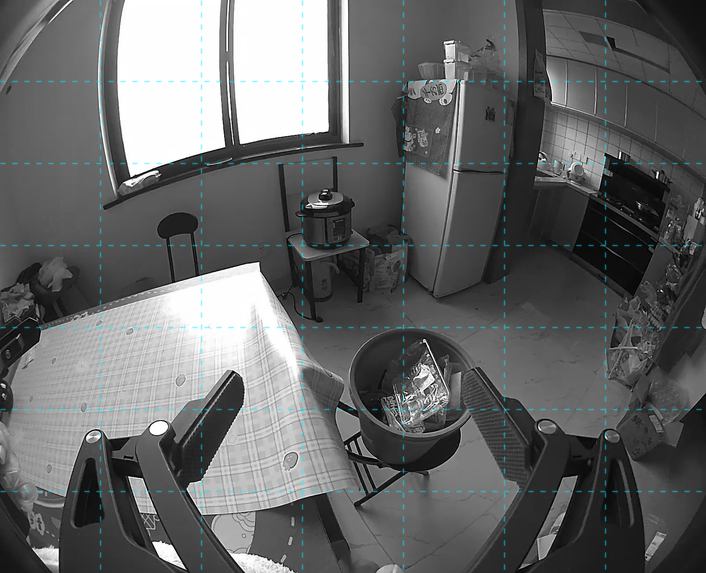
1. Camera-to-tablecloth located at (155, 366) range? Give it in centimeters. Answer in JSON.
{"value_cm": 45.5}
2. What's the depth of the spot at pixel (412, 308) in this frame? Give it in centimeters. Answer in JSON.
{"value_cm": 169.1}
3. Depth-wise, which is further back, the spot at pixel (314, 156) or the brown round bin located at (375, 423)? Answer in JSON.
{"value": "spot at pixel (314, 156)"}
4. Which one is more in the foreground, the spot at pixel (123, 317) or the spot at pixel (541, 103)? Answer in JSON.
{"value": "spot at pixel (123, 317)"}
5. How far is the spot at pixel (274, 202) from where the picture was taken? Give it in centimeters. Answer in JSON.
{"value_cm": 149.9}
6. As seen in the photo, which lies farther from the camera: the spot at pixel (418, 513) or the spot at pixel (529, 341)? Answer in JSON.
{"value": "spot at pixel (529, 341)"}
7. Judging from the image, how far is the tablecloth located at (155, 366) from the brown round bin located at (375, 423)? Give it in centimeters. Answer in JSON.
{"value_cm": 46.7}
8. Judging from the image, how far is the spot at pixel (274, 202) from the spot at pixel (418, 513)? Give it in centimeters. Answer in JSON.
{"value_cm": 171.1}
